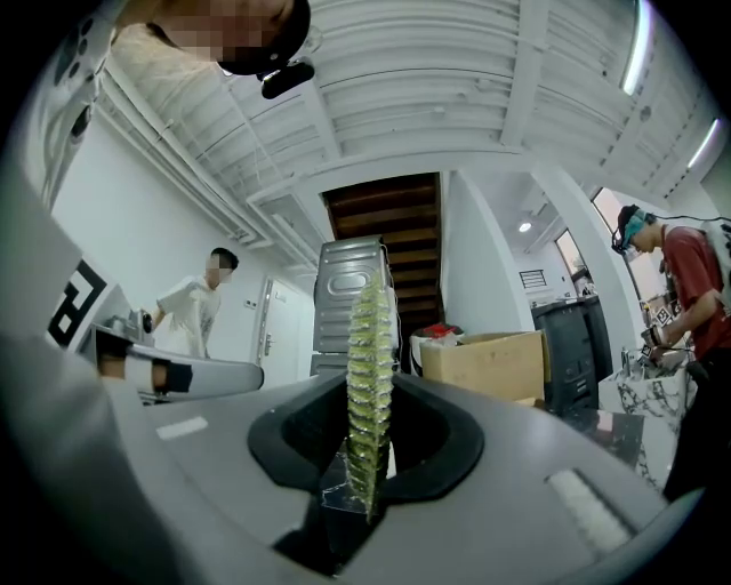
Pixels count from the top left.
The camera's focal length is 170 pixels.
> the depth at the scrubber @ (370,387)? Use meters. Just the number.
0.06
> the depth at the surface at (249,337)? Use meters. Just the number.
2.03
> the depth at the surface at (478,189)? Use meters. Just the number.
1.21
> the depth at the surface at (290,345)? Use meters. Just the number.
2.80
> the depth at the surface at (525,301)? Use meters. Just the number.
0.83
